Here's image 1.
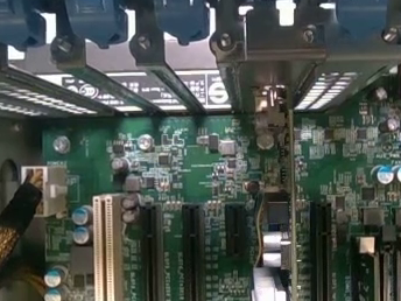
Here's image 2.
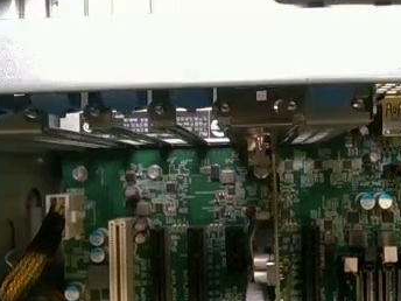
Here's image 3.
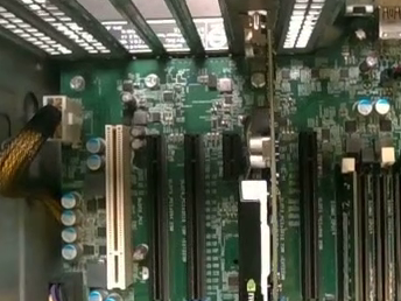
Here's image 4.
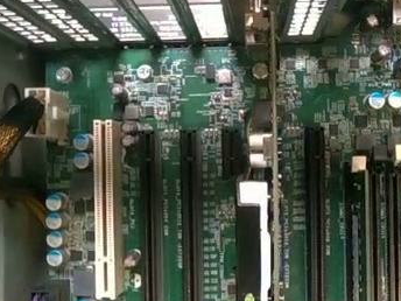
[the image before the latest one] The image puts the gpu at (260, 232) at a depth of 7 inches.
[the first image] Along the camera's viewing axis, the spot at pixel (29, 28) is 4 inches out.
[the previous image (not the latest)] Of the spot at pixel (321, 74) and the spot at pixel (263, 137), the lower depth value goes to the spot at pixel (263, 137).
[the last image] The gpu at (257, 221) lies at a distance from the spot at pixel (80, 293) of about 4 inches.
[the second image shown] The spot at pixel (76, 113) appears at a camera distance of 6 inches.
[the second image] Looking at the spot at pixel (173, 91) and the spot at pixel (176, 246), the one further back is the spot at pixel (176, 246).
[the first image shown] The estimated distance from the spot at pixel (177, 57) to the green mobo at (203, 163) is 4 inches.
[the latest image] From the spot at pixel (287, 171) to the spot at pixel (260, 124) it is 2 inches.
